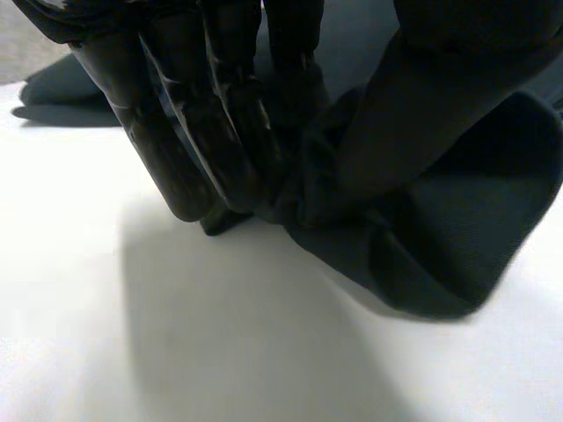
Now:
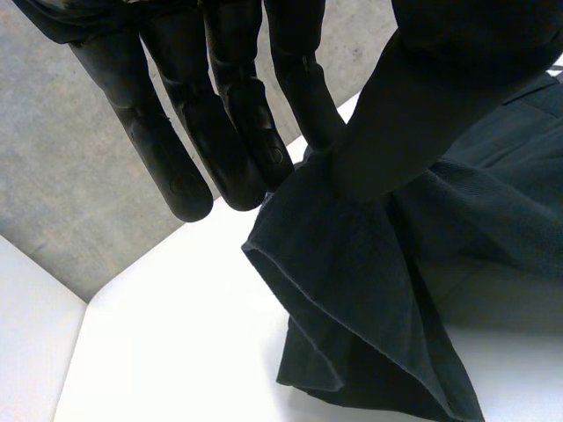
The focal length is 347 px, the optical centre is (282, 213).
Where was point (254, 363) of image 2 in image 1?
out of view
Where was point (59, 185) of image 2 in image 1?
out of view
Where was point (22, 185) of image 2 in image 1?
out of view
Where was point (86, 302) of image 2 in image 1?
out of view
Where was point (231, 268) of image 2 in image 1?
out of view
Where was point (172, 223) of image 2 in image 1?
out of view
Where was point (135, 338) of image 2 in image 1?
out of view
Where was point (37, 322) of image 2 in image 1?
out of view
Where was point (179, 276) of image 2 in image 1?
out of view
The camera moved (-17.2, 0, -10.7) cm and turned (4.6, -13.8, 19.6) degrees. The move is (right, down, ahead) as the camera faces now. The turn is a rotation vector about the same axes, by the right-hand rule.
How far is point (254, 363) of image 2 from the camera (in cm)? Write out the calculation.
In image 1: out of view, so can't triangulate
Estimated depth ≈ 31.7 cm
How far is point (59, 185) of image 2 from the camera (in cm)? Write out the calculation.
In image 1: out of view, so can't triangulate
Estimated depth ≈ 62.9 cm
